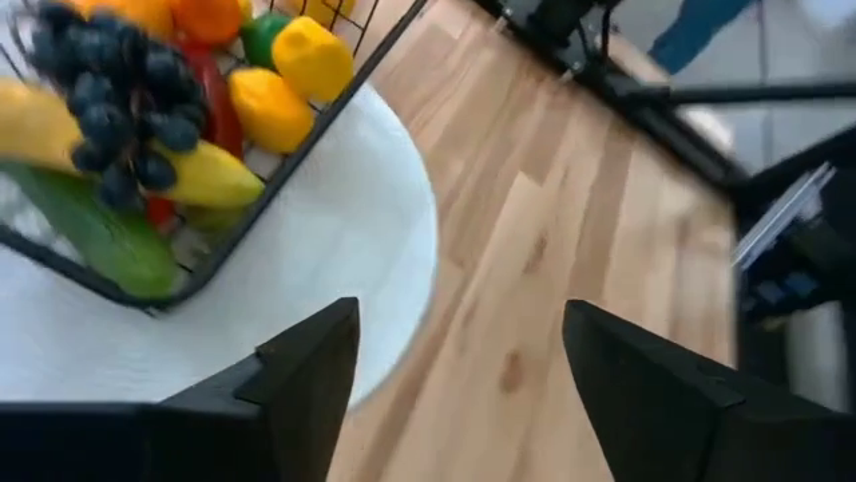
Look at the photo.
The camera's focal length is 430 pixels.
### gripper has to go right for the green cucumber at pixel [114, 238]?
no

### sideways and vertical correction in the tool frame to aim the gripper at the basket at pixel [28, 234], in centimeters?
left 24.3 centimetres, then down 2.4 centimetres

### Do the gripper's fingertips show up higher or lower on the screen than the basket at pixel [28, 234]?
lower

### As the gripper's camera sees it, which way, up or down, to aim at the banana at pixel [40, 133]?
up

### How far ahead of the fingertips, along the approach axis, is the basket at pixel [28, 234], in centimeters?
13.7 centimetres

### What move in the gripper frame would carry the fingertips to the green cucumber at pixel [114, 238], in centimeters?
left 18.7 centimetres, then down 2.3 centimetres, then forward 12.8 centimetres

